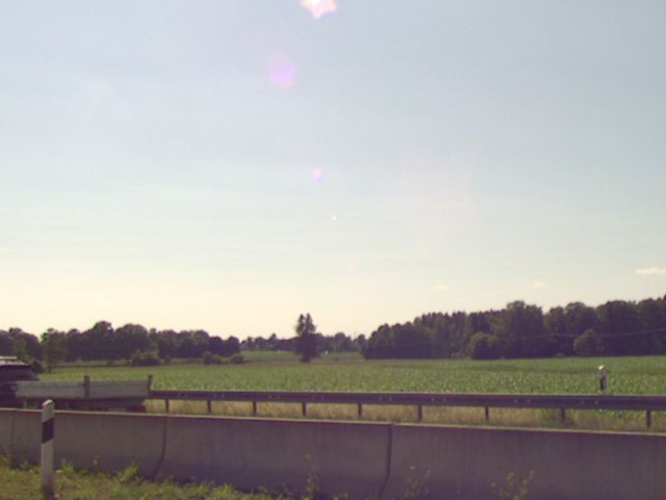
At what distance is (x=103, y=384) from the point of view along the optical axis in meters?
24.9

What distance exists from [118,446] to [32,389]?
1352cm

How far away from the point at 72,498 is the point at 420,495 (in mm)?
4376

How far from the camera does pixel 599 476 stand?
8084mm

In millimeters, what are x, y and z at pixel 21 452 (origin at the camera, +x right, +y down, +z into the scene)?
(-4247, 2686, 14179)

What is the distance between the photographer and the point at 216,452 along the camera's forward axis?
11.4 meters

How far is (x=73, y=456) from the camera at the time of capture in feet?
43.5

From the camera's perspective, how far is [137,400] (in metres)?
22.3

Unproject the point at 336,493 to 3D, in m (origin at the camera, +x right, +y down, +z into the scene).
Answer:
(0.03, 2.29, 9.90)

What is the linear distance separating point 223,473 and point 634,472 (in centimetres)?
490

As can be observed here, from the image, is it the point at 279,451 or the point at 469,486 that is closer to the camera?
the point at 469,486

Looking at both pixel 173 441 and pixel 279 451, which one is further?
pixel 173 441

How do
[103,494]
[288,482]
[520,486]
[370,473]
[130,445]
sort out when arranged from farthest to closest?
[130,445] > [103,494] > [288,482] > [370,473] > [520,486]

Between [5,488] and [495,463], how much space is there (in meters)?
6.81

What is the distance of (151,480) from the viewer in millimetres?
11877

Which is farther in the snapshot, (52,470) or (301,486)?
(52,470)

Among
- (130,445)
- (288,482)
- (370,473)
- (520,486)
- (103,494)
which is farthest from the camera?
(130,445)

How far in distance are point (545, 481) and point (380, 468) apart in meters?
1.85

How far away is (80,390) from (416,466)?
16.0 m

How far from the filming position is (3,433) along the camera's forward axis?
1460 cm

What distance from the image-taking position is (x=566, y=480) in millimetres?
8272

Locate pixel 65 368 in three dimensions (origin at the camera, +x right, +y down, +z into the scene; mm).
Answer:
(-6658, 2872, 26017)

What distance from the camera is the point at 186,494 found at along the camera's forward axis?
10.8 metres
